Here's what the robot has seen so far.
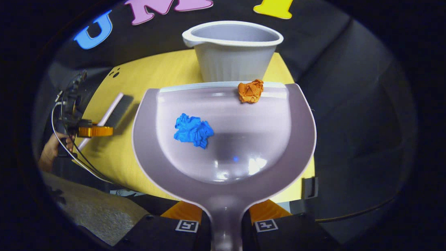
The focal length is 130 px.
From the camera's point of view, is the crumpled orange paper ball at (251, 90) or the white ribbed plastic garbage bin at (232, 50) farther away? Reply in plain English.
Between the crumpled orange paper ball at (251, 90) and the white ribbed plastic garbage bin at (232, 50), the one that lies farther from the camera is the white ribbed plastic garbage bin.
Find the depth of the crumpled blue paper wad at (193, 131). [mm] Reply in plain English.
The camera sees the crumpled blue paper wad at (193, 131) at a depth of 156 mm.
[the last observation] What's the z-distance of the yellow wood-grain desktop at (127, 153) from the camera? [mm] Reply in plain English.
The depth at the yellow wood-grain desktop at (127, 153) is 360 mm.
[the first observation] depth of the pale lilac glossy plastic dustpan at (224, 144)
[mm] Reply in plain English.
The pale lilac glossy plastic dustpan at (224, 144) is at a depth of 154 mm.
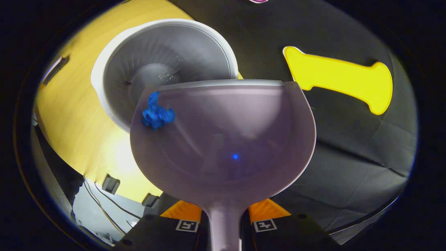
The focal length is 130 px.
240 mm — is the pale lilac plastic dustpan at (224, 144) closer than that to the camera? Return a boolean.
true
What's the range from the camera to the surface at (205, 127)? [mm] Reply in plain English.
The camera is separated from the surface at (205, 127) by 165 mm.
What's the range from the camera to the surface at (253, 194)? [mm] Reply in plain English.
The surface at (253, 194) sits 105 mm from the camera.
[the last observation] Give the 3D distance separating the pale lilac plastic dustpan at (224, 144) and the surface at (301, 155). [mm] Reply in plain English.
The pale lilac plastic dustpan at (224, 144) and the surface at (301, 155) sit about 93 mm from each other.
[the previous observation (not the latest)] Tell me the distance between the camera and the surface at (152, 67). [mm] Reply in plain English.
The surface at (152, 67) sits 537 mm from the camera.
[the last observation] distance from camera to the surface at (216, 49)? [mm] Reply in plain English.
The surface at (216, 49) lies at roughly 213 mm from the camera.
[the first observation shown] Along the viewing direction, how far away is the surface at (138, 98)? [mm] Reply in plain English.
The range from the camera to the surface at (138, 98) is 442 mm.
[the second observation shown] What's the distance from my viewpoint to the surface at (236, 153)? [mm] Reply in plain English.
Along the camera's viewing axis, the surface at (236, 153) is 155 mm out.
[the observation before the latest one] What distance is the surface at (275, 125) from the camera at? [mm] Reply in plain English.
Relative to the camera, the surface at (275, 125) sits at a depth of 159 mm.
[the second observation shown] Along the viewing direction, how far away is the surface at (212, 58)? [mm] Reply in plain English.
The range from the camera to the surface at (212, 58) is 238 mm.
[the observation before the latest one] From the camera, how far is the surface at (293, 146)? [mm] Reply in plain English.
The photo places the surface at (293, 146) at a depth of 137 mm.
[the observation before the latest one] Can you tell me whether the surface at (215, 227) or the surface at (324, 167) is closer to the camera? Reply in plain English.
Comparing the surface at (215, 227) with the surface at (324, 167), the nearer to the camera is the surface at (215, 227).
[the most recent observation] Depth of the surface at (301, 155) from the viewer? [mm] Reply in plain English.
The camera is separated from the surface at (301, 155) by 118 mm.
